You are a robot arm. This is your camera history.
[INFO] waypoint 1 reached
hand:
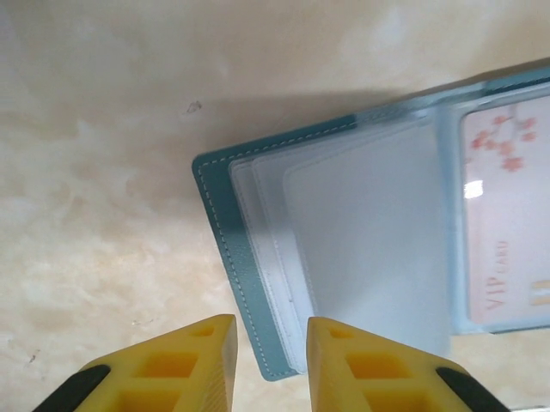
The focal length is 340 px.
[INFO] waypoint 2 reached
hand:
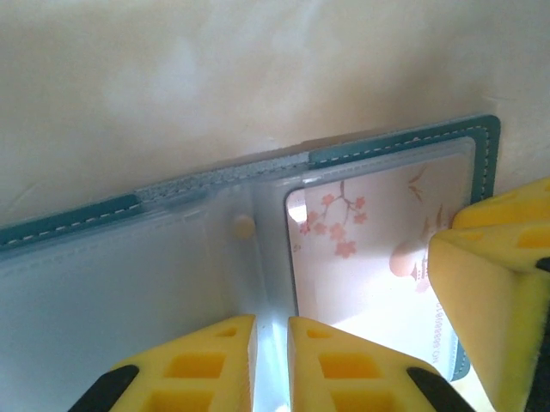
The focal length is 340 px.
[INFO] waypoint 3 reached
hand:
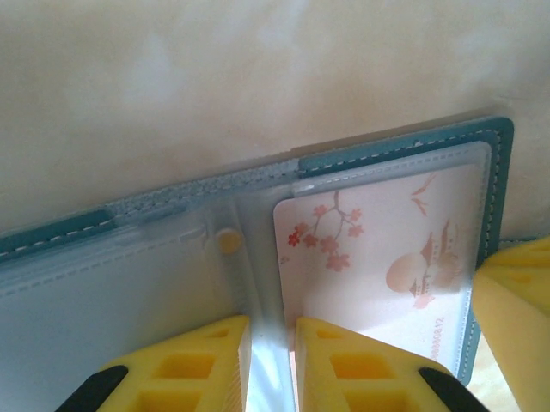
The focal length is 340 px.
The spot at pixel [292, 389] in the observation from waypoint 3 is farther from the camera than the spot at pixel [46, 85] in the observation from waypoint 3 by 0.043 m.
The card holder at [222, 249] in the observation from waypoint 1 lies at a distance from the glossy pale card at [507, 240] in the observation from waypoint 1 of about 0.107 m.
